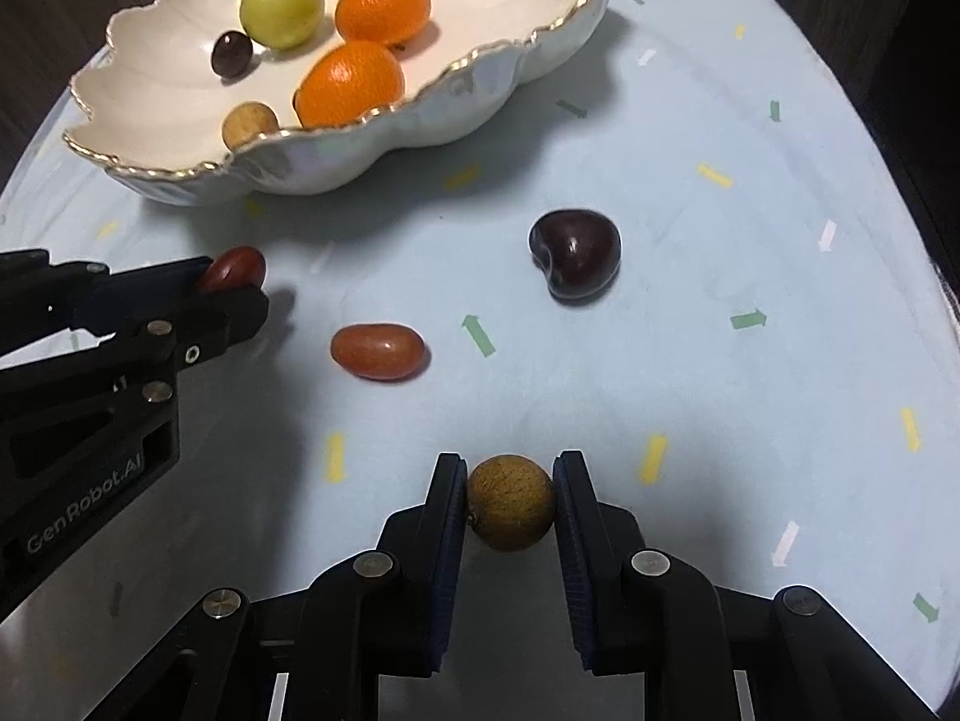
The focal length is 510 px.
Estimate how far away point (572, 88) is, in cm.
20.8
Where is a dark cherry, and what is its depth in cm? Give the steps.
Pixel: (576, 255)
Opposite edges: (532, 257), (621, 257)
Apparent size = 621 - 532 = 89 px
Actual size ≈ 2.8 cm
Depth = focal length * actual size / apparent size = 510 * 2.8 / 89 = 16.0 cm
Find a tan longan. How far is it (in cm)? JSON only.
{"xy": [510, 501], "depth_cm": 10.5}
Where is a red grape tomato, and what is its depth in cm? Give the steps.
Pixel: (378, 352)
Opposite edges: (380, 323), (380, 382)
Apparent size = 382 - 323 = 59 px
Actual size ≈ 1.9 cm
Depth = focal length * actual size / apparent size = 510 * 1.9 / 59 = 16.4 cm
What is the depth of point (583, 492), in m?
0.097
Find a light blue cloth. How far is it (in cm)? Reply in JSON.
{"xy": [789, 411], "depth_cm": 14.3}
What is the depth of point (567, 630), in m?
0.125
